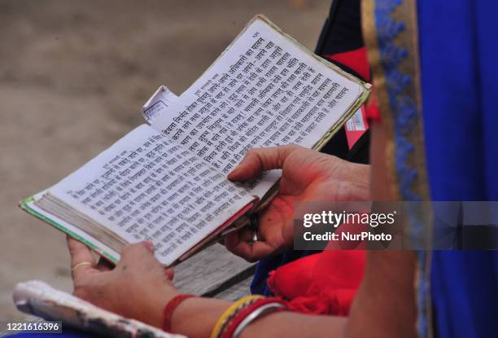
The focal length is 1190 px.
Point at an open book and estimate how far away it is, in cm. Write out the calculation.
Position in the image: (203, 150)
Edges: (72, 235), (330, 64)
Span in pixels = √((330 - 72)² + (235 - 64)²) = 310 px
True span ≈ 25.7 cm
Depth = focal length · true span / span in pixels = 1190 · 25.7 / 310 = 98.7 cm
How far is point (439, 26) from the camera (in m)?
0.724
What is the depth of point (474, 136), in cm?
73.2
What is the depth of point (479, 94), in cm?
72.9
